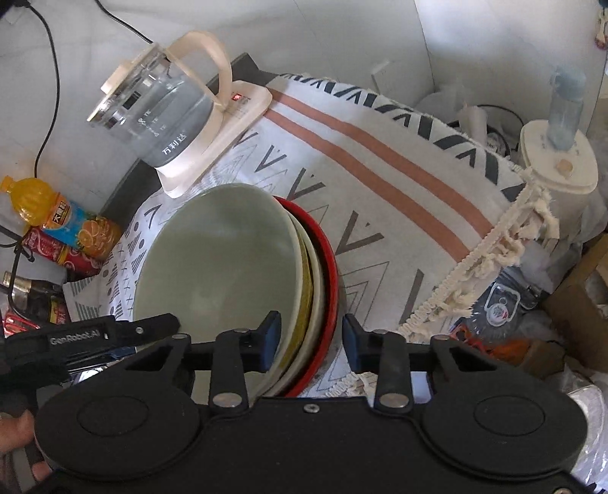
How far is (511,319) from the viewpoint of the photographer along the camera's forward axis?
0.579 meters

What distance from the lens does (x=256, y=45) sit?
0.464 metres

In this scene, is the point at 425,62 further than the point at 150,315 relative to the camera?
Yes

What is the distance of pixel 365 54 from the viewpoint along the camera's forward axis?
622mm

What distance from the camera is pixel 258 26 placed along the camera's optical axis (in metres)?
0.436

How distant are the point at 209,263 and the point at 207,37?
32.9 cm

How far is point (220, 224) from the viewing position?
192mm

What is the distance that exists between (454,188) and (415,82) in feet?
2.616

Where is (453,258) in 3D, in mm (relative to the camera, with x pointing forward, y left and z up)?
(210, -116, -6)

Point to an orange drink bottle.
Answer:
(57,217)

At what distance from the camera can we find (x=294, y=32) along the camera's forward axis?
1.587ft

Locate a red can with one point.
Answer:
[57, 255]

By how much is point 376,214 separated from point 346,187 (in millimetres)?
45

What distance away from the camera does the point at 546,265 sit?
508mm

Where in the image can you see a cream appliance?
[559, 156]

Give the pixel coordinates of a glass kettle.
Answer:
(152,110)

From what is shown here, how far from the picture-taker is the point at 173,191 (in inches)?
15.09

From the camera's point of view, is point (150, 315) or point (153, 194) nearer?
point (150, 315)

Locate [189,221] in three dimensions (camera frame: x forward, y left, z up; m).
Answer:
(0.202, 0.094, 0.022)

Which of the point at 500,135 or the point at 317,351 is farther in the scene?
the point at 500,135

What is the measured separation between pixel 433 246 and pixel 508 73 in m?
0.757
